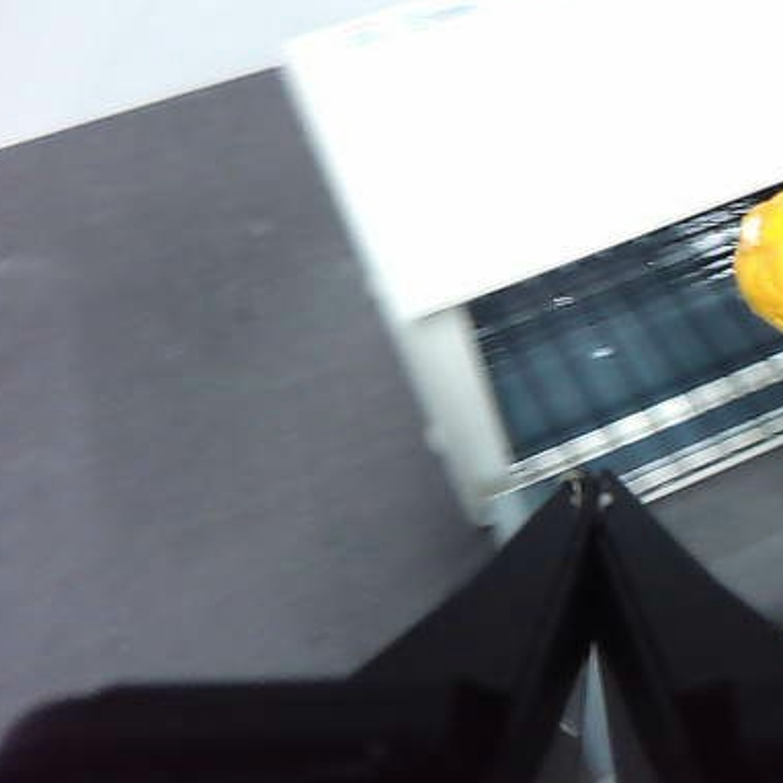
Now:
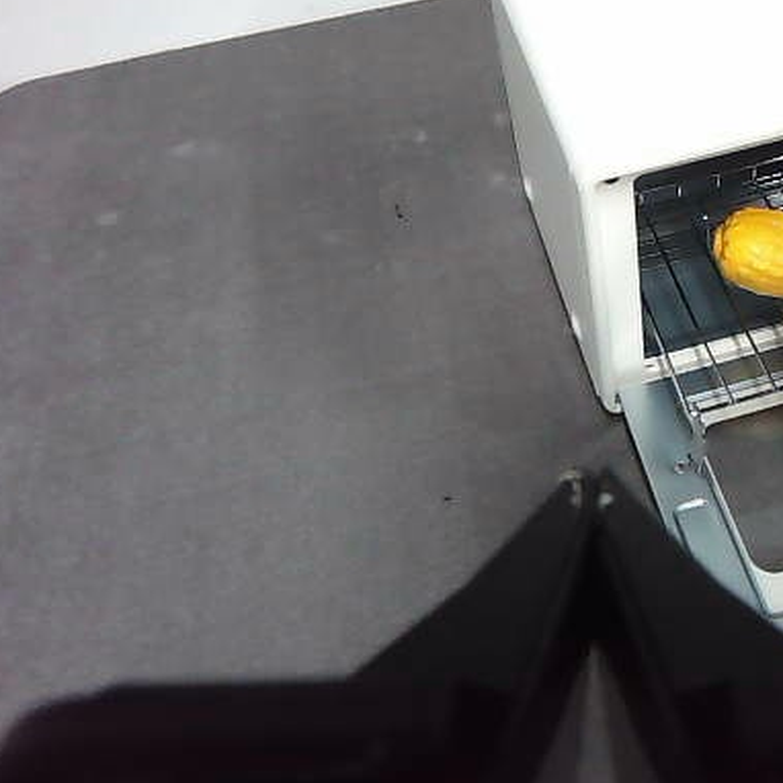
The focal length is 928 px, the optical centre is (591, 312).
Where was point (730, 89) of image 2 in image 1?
[552, 200]
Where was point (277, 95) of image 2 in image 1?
[101, 195]
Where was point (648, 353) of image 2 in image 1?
[515, 457]
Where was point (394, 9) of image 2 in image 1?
[223, 85]
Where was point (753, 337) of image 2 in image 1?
[624, 425]
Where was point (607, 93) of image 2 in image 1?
[424, 215]
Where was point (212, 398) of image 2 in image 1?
[50, 556]
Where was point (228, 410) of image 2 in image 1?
[69, 568]
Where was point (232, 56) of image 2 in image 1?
[49, 155]
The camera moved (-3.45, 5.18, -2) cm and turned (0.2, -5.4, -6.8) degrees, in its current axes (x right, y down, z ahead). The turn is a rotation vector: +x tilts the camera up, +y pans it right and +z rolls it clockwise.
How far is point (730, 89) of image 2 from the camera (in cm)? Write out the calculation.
Same point in image 1: (552, 200)
Lens distortion: small
Corrected for the turn = (552, 200) rotated by (-0.2, 5.4, 6.8) degrees = (653, 205)
Disparity in y = 205 - 89 = 116 px
Pixels from centre = 205 - 312 = -107 px
Depth = (focal length · move down - pixels from centre · move ahead) / disparity = (928 · 5.18 - (-107) · (-2)) / 116 = (4807.04 - 214) / 116 = 4593.04 / 116 = 39.6 cm
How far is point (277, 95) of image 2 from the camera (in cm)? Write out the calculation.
Same point in image 1: (101, 195)
Lens distortion: small
Corrected for the turn = (101, 195) rotated by (-0.2, 5.4, 6.8) degrees = (224, 154)
Disparity in y = 154 - 95 = 59 px
Pixels from centre = 154 - 312 = -158 px
Depth = (focal length · move down - pixels from centre · move ahead) / disparity = (928 · 5.18 - (-158) · (-2)) / 59 = (4807.04 - 316) / 59 = 4491.04 / 59 = 76.1 cm
